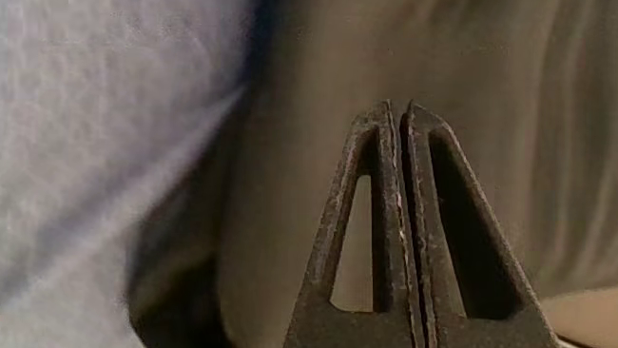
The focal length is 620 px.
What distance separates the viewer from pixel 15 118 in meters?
0.17

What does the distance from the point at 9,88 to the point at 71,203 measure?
0.04 m

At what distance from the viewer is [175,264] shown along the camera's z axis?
208 mm

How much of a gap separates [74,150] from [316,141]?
7.2 cm

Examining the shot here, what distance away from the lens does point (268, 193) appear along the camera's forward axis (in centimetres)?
19.3

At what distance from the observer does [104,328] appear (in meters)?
0.21

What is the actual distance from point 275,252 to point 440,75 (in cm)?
12.3

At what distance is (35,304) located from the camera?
188mm

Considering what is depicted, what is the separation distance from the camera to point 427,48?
26.7 centimetres

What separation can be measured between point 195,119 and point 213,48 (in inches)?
0.96

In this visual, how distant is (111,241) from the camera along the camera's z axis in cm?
19.8

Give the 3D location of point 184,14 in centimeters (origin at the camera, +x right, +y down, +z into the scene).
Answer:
(-3.9, -5.1, 19.9)

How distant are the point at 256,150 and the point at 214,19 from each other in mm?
49

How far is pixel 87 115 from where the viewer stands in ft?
0.60

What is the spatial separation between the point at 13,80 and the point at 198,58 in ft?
0.19

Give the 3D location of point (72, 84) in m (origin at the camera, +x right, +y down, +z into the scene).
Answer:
(-0.066, -0.025, 0.177)

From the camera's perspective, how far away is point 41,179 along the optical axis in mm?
177

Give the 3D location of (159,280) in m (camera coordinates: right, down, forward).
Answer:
(-0.049, 0.035, 0.210)
